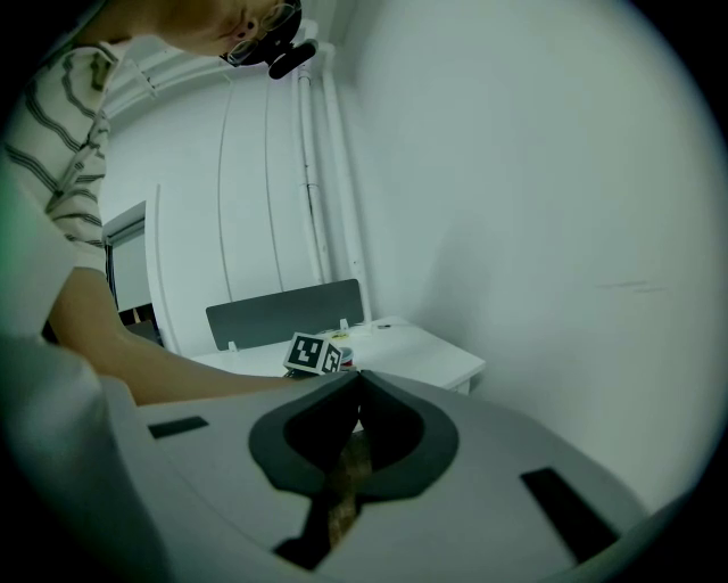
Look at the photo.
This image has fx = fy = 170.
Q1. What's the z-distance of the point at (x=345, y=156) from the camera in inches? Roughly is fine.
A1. Approx. 34 inches

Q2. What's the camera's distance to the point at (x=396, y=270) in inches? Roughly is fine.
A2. Approx. 40 inches

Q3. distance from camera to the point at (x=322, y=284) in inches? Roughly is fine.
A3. Approx. 32 inches

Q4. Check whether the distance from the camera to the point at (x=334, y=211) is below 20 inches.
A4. No

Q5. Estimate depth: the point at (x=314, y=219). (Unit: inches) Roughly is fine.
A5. Approx. 34 inches

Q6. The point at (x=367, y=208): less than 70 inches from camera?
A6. Yes

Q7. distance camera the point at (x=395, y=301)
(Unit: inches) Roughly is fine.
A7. Approx. 42 inches

